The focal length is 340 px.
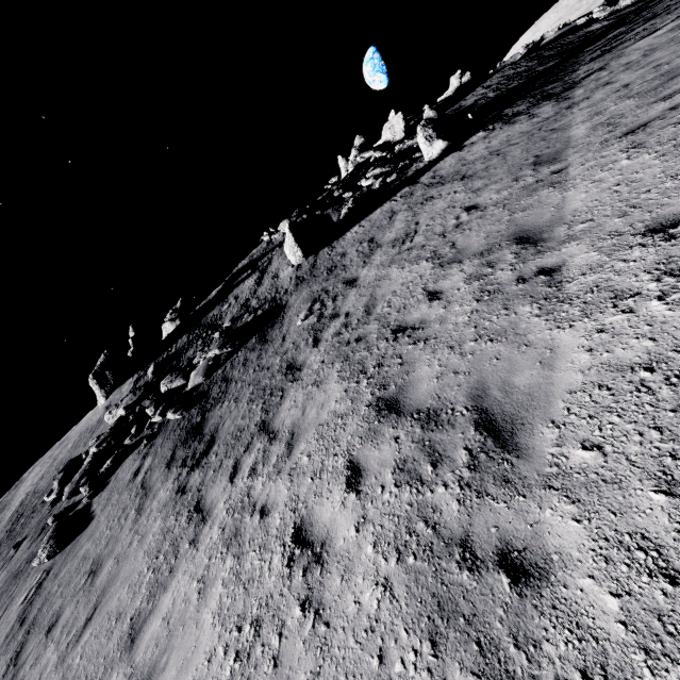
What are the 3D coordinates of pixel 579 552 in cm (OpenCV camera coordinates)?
(164, 146, 234)

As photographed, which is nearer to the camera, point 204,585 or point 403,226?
point 204,585

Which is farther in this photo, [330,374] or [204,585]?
[330,374]

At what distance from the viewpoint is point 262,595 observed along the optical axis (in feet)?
13.8

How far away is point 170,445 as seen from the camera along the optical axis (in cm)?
1136

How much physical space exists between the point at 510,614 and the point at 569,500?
3.04 ft

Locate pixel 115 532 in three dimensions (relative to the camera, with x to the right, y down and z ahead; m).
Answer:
(-6.23, 5.33, 9.42)

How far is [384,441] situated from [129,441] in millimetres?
13479

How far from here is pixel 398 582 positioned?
10.1 ft

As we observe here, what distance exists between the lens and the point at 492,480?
320 cm

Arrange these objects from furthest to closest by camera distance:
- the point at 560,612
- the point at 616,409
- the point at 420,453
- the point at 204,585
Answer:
the point at 204,585 > the point at 420,453 > the point at 616,409 > the point at 560,612

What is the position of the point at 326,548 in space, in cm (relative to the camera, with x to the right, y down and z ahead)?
(-16, 245, 400)

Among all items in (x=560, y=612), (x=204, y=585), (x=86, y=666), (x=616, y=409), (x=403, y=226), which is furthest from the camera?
(x=403, y=226)

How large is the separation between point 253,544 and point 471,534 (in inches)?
140

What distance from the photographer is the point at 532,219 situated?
21.8ft

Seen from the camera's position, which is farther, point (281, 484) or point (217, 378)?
point (217, 378)

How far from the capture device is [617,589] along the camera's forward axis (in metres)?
2.06

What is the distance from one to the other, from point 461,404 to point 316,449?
8.75ft

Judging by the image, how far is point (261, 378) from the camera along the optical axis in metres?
10.8

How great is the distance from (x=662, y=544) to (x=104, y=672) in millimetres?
7993

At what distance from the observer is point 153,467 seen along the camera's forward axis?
1088 centimetres

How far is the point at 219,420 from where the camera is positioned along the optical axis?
1045 cm

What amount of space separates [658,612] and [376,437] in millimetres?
3221
